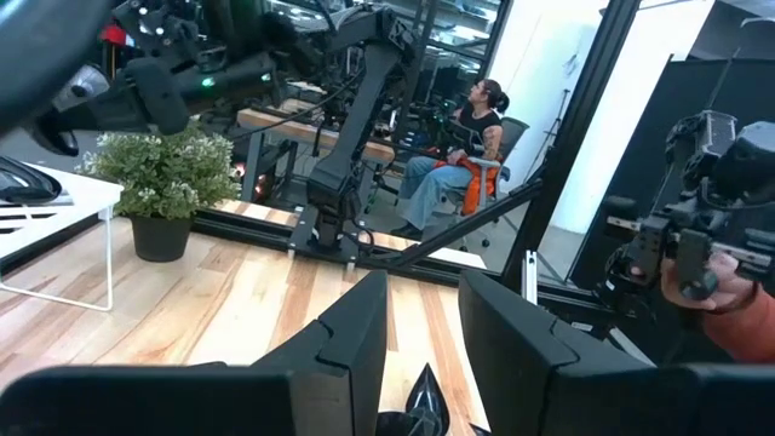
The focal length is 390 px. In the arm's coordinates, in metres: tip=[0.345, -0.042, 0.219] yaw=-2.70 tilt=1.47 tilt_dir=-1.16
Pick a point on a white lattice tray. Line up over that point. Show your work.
White lattice tray: at (30, 223)
Going straight down, the gripper lands: below the image
Offset right in the image ≈ -0.288 m
Offset up in the image ≈ 0.201 m
Image right, in the arm's axes = (cos(yaw), sin(yaw)) = (cos(-2.70), sin(-2.70)) = (-0.904, -0.427)
Image up, in the arm's axes = (-sin(yaw), cos(yaw)) = (0.427, -0.904)
Move = offset right × image right + offset up × image up = -0.288 × (-0.904, -0.427) + 0.201 × (0.427, -0.904) = (0.346, -0.059) m
New position = tip + move = (0.345, -0.042) + (0.346, -0.059) = (0.691, -0.101) m
Length of the move = √(0.346² + (-0.059)²) = 0.351 m
Lined up to begin with (within 0.02 m)? 0.351 ≥ 0.02, so no
